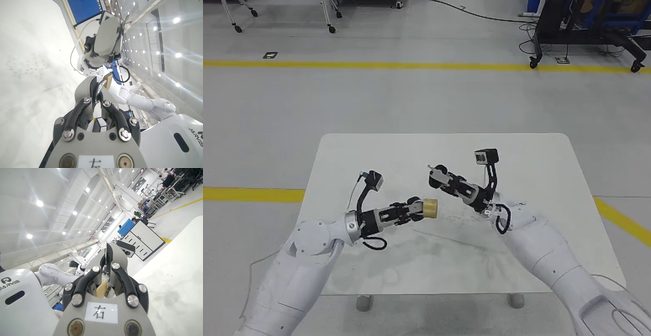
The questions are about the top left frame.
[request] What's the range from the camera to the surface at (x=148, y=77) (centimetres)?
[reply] Around 590.0 centimetres
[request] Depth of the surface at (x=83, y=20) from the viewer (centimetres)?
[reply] Around 257.3 centimetres
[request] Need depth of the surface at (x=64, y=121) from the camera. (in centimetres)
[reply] Around 7.4 centimetres
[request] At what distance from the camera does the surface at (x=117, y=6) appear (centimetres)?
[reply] Around 501.0 centimetres
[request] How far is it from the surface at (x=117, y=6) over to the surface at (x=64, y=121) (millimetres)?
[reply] Around 7555 millimetres
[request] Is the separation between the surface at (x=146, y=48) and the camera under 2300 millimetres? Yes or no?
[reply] No
